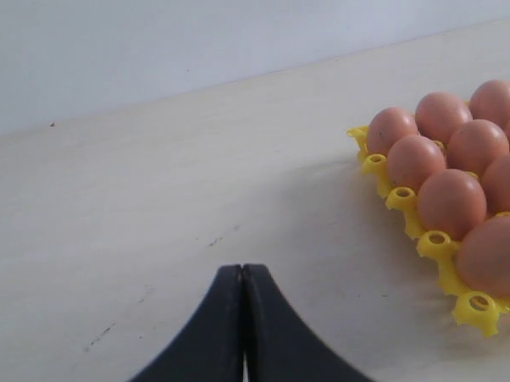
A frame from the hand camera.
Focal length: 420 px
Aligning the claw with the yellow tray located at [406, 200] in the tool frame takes 120 millimetres right and 45 millimetres down.
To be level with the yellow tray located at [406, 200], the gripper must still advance 178 millimetres.
